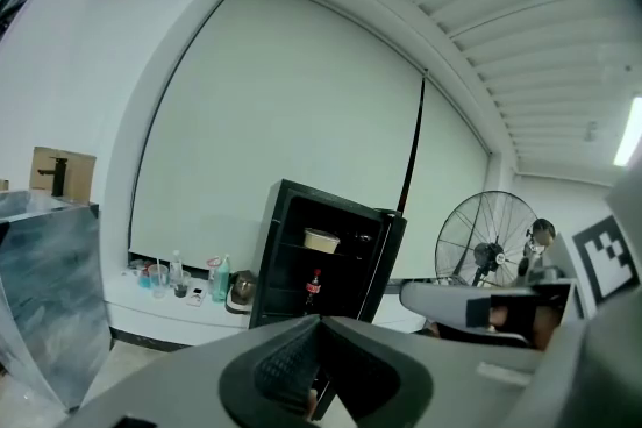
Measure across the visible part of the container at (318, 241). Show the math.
True size ≈ 10.3 cm
Edges: (305, 237), (337, 245)
Size in pixels = √((337 − 305)² + (245 − 237)²) = 33 px
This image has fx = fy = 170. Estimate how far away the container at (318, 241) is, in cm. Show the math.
Distance = focal length × true size ÷ size in pixels = 170 × 10.3 ÷ 33 = 53.1 cm
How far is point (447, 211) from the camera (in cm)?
160.6
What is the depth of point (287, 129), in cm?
93.5
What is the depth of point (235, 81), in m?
0.775
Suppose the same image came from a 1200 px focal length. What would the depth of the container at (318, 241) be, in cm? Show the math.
Distance = focal length × true size ÷ size in pixels = 1200 × 10.3 ÷ 33 = 374.5 cm
